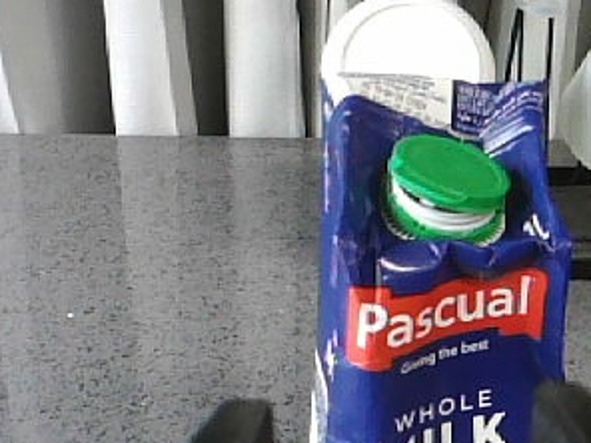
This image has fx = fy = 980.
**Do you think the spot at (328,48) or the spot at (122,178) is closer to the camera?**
The spot at (328,48) is closest.

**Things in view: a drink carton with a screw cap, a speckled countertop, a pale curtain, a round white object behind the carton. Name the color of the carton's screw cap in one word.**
Green

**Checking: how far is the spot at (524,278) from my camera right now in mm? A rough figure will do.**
It's 230 mm away.

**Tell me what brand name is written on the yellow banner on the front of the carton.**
The banner is red, not yellow, and it reads "Pascual".

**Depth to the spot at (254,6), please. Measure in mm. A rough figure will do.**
689 mm from the camera.

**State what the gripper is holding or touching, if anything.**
Nothing clearly in its grip

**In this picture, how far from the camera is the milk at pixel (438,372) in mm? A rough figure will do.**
That's 234 mm.

